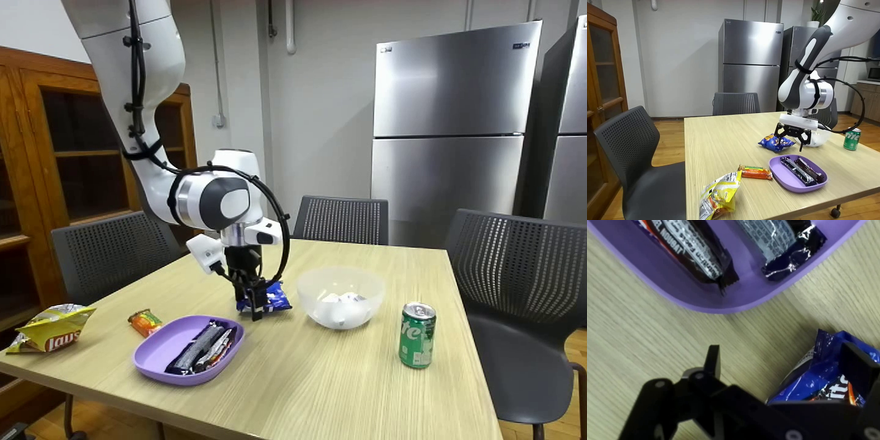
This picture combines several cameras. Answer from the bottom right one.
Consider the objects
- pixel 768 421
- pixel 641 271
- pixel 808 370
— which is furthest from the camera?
pixel 808 370

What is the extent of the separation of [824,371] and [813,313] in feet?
0.18

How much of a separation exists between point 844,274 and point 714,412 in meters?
0.15

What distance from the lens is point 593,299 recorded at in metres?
0.18

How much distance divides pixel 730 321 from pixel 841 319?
0.325 feet

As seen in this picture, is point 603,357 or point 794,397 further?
point 603,357

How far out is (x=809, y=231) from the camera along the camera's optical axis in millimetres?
147

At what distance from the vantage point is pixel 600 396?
212 millimetres

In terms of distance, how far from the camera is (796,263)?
153mm

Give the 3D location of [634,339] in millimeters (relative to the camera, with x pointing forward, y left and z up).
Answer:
(192, 84, -8)

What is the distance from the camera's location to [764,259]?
156mm

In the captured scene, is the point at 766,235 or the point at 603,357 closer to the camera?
the point at 766,235

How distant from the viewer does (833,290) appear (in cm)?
18.7

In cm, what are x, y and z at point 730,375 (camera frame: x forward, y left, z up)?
(21.3, 0.2, -4.3)

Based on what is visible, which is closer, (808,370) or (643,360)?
(808,370)

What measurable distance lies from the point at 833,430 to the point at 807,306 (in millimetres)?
126

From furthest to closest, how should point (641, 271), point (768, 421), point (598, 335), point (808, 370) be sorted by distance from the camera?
point (598, 335)
point (808, 370)
point (641, 271)
point (768, 421)

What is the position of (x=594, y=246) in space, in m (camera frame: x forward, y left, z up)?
(0.162, 0.100, 0.060)

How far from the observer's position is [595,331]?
187mm

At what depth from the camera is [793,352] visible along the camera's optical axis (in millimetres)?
207

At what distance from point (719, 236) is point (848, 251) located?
102 millimetres

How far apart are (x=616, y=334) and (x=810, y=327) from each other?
167mm

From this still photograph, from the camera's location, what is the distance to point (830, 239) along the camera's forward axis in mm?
157
